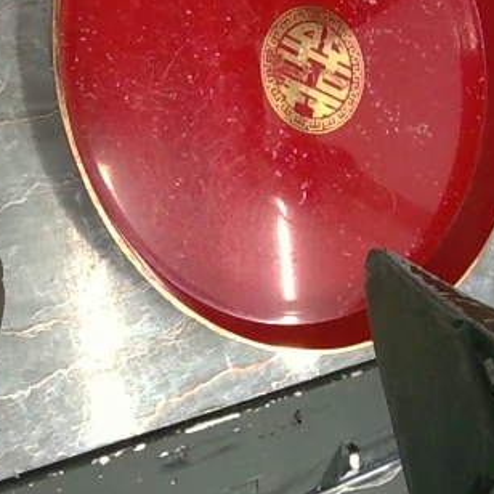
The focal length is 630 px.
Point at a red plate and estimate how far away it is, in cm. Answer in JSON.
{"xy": [289, 36], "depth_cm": 33.9}
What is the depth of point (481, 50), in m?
0.404
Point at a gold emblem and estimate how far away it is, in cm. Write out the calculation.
Pixel: (311, 60)
Edge pixels: (311, 7), (311, 133)
Apparent size = 133 - 7 = 126 px
Physical size ≈ 7.0 cm
Depth = focal length · physical size / apparent size = 630 · 7.0 / 126 = 35.0 cm
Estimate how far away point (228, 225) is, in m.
0.323
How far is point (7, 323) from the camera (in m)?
0.279
